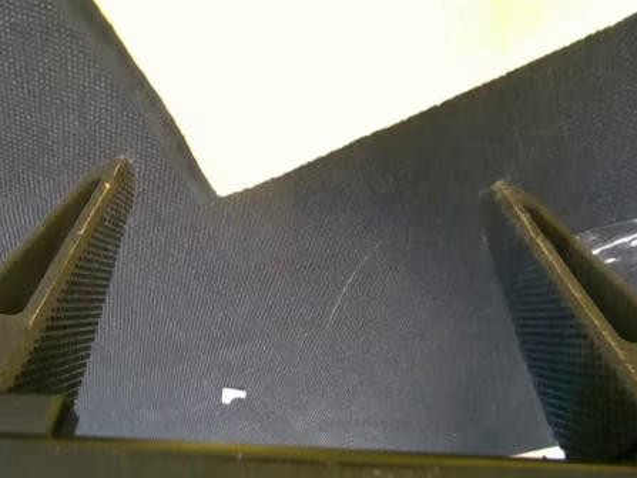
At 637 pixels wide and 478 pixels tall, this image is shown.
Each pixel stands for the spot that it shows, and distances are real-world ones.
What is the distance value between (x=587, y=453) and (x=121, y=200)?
109mm

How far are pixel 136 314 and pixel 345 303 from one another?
0.327 ft

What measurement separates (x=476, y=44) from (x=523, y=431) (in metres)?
0.236

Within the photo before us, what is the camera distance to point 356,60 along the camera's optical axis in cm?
13.9

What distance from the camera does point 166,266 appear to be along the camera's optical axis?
19.5cm

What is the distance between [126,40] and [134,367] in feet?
0.566

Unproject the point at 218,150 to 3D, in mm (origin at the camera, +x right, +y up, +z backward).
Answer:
(-34, 30, -155)

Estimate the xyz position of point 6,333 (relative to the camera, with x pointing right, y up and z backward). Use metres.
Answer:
(-0.049, -0.015, -0.068)

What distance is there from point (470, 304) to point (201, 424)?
0.175 meters

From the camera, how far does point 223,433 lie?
28.5 centimetres

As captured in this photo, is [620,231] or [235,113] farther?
[620,231]

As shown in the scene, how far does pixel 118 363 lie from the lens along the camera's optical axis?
0.237m

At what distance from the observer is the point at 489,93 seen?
0.154 m

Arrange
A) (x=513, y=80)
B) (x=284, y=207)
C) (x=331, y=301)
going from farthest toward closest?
(x=331, y=301)
(x=284, y=207)
(x=513, y=80)

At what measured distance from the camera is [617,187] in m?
0.179

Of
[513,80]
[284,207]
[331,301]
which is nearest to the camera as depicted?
[513,80]

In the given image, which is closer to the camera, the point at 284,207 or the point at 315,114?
the point at 315,114

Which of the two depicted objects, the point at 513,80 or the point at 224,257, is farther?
the point at 224,257

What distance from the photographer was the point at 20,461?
0.047m

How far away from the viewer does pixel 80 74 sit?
5.53 inches

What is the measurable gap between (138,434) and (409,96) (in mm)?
263

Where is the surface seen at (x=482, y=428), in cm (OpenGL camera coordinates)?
(9.5, -11.1, -28.3)

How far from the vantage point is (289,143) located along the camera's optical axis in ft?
0.505
